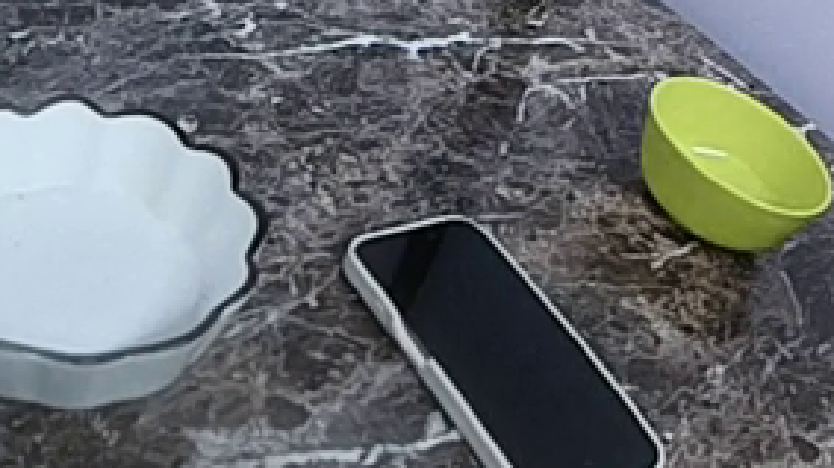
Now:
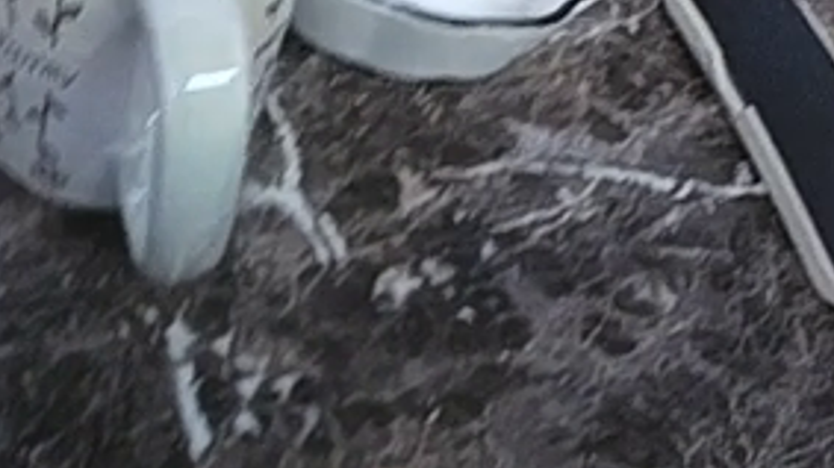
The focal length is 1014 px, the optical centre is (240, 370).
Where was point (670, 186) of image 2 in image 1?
[357, 456]
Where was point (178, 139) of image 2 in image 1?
out of view
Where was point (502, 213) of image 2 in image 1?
out of view
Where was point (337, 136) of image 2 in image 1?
out of view
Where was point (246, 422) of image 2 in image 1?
out of view
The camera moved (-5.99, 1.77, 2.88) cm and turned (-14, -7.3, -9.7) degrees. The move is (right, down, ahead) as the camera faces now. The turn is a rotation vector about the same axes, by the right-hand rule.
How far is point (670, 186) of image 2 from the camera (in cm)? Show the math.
Same point in image 1: (357, 456)
Lens distortion: too large to triangulate
Depth ≈ 33.0 cm
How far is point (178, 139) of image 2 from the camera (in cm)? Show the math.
Same point in image 1: out of view, so can't triangulate
Depth ≈ 18.9 cm
